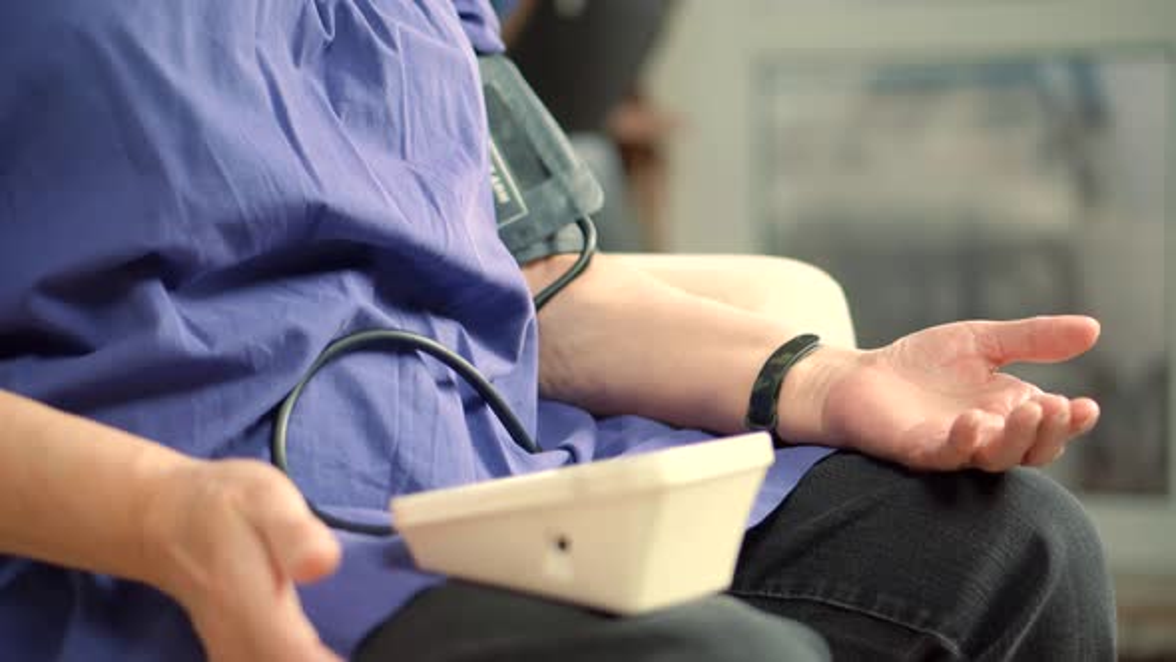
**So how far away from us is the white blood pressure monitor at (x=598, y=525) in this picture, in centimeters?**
about 99.1 cm

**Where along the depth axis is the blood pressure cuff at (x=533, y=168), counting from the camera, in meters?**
about 1.398 m

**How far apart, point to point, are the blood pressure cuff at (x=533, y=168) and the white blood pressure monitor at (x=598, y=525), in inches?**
about 17.6 in

